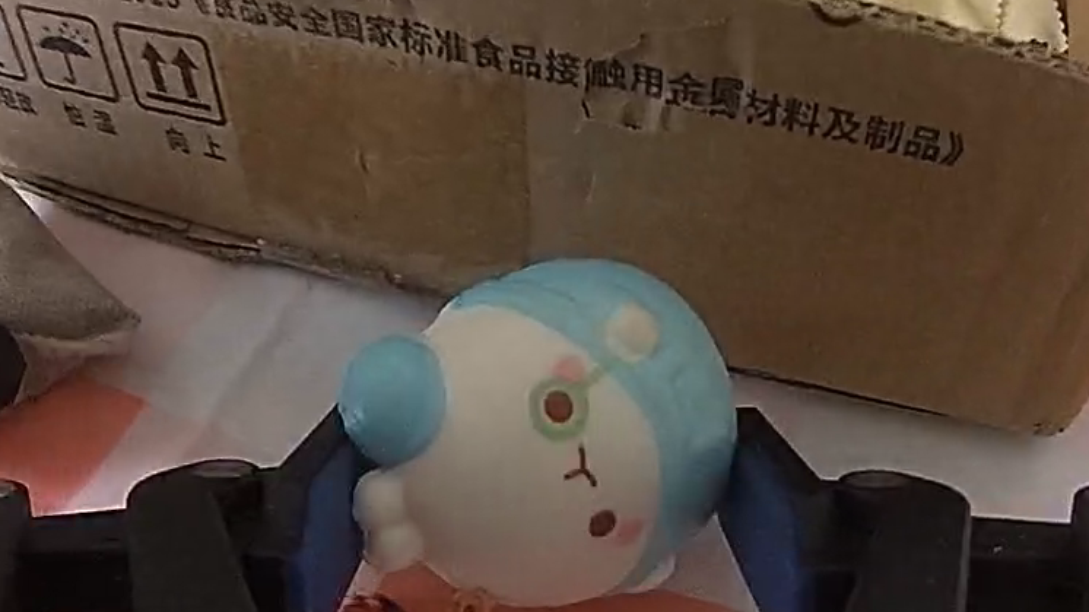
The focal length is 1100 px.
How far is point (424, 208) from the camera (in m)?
0.180
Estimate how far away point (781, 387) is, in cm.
18.6
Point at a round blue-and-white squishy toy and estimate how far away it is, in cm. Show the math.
Position in the image: (548, 444)
Edges: (373, 470), (734, 398)
Size in the image = sqrt((734 - 373)^2 + (470 - 398)^2) = 368 px
Actual size ≈ 4.5 cm
Distance from the camera = focal length * actual size / size in the image = 1100 * 4.5 / 368 = 13.5 cm
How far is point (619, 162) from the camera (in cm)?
16.1
